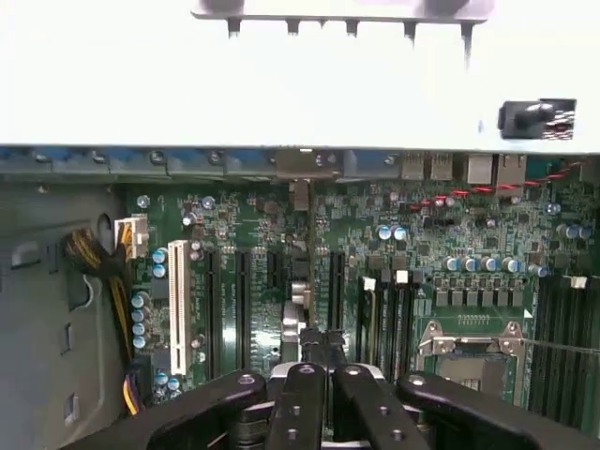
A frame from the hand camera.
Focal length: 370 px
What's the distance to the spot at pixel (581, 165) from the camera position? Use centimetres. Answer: About 22 centimetres.
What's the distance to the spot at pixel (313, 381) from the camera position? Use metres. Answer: 0.10 metres from the camera.
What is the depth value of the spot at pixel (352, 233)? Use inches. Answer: I'd estimate 10 inches.
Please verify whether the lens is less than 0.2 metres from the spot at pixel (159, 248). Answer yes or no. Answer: No.
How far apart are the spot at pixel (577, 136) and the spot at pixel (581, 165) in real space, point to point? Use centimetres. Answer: Just about 16 centimetres.
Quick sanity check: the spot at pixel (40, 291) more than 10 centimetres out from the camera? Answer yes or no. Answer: Yes.
